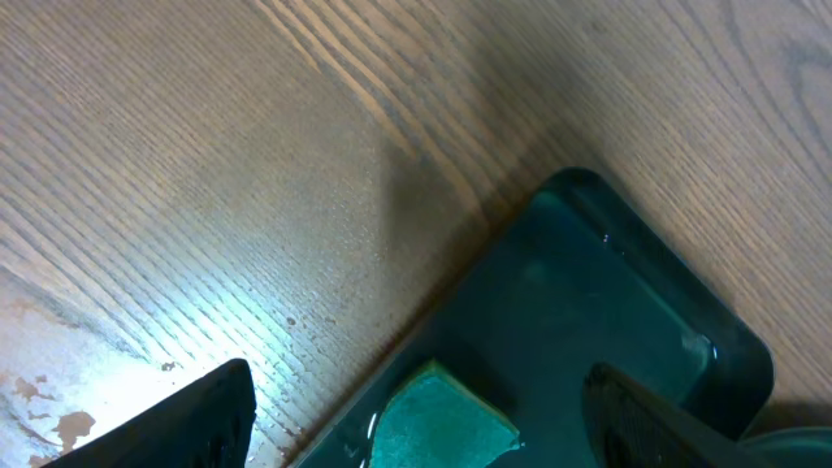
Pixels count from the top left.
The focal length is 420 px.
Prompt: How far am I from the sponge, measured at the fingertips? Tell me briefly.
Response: 0.149 metres in a straight line.

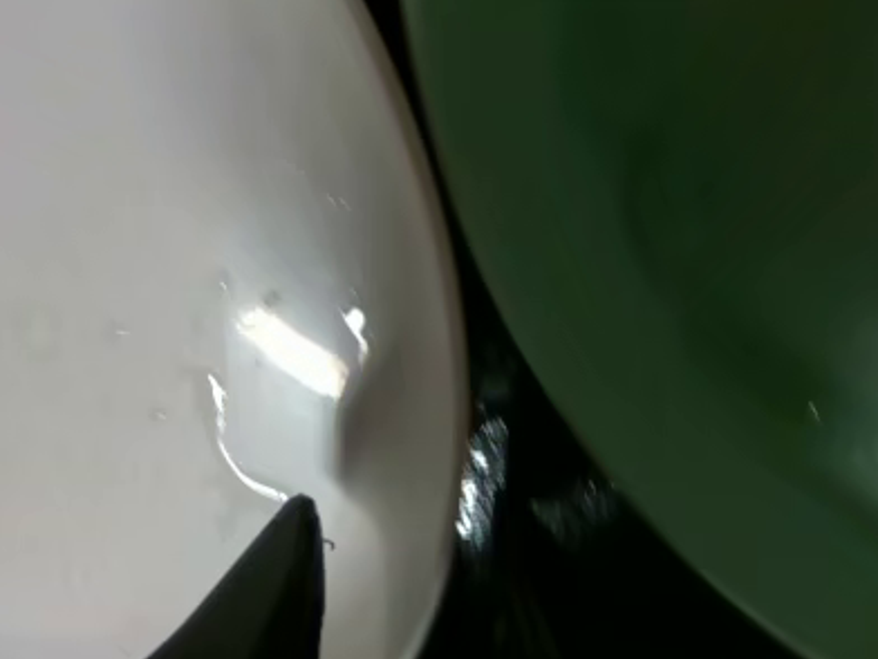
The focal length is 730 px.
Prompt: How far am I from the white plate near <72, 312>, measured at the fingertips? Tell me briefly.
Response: 0.055 metres in a straight line.

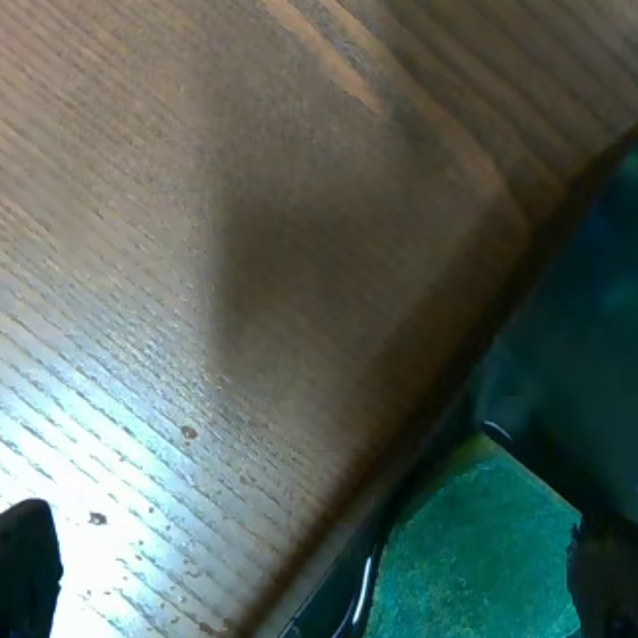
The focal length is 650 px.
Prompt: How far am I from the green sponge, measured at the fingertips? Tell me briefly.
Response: 0.111 metres in a straight line.

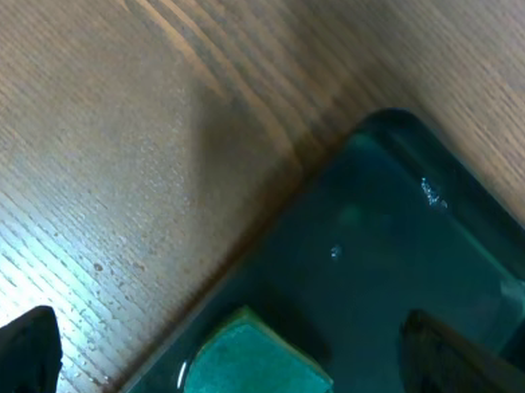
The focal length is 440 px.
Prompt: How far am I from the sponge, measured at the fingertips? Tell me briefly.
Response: 0.149 metres in a straight line.

